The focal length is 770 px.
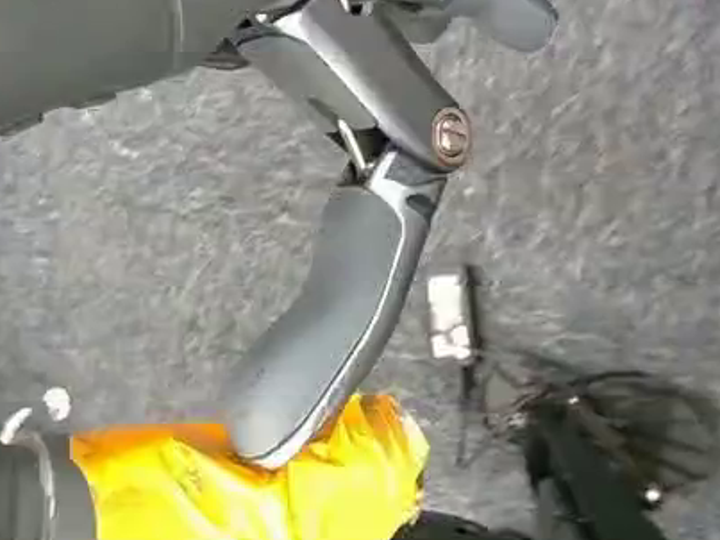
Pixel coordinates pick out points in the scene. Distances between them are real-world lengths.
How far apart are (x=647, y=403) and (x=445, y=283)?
0.797ft

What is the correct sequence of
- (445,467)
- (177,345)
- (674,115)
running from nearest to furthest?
1. (674,115)
2. (445,467)
3. (177,345)

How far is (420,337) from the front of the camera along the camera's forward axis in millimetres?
877

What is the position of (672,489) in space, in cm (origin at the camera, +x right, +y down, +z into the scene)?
(31.2, 21.8, 74.8)

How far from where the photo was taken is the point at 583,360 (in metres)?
0.78

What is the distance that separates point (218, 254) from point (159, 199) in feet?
0.41

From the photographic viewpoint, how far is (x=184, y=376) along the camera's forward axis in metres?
1.07

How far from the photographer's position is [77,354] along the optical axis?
1.17 metres

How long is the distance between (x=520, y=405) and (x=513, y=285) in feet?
0.42

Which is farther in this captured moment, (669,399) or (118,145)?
(118,145)

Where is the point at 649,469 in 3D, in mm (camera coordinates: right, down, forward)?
(289, 199, 750)

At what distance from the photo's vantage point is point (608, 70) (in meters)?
0.74

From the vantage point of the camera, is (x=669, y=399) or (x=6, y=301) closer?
(x=669, y=399)

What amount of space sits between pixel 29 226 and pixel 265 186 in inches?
17.71

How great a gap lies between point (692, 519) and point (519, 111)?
1.469ft

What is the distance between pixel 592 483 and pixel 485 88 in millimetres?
445

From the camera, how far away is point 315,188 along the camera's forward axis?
934 mm

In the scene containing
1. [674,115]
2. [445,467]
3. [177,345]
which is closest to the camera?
[674,115]

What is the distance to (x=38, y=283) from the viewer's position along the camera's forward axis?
47.44 inches

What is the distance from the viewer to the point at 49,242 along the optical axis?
1.19 metres

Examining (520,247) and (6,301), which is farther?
(6,301)

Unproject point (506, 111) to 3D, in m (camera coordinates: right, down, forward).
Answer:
(0.158, -0.169, 0.802)

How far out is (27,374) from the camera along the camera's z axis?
1.23 metres
